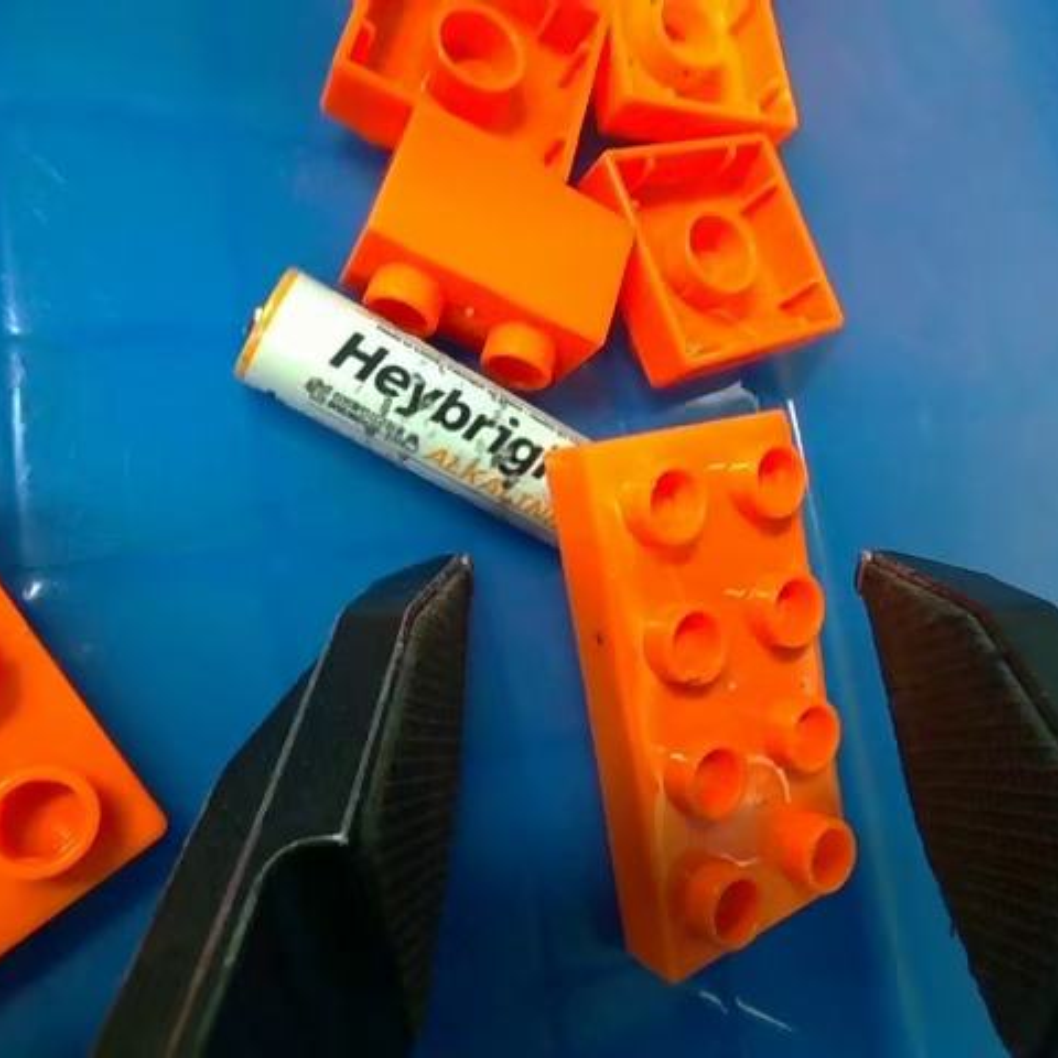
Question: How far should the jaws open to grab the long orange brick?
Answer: That'd be about 29 millimetres.

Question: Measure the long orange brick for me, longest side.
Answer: Best guess, 57 millimetres.

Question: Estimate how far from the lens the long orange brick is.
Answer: It's about 100 millimetres away.

